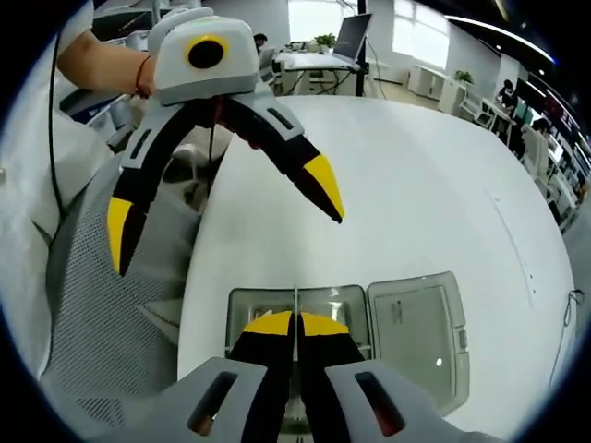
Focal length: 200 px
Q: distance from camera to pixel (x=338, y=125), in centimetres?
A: 40.7 centimetres
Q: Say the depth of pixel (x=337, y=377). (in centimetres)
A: 4.8 centimetres
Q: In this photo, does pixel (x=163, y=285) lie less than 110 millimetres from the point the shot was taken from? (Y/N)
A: N
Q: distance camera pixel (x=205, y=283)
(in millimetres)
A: 207 millimetres
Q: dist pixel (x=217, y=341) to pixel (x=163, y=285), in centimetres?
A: 9.8 centimetres
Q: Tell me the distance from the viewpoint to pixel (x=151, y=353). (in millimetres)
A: 142 millimetres
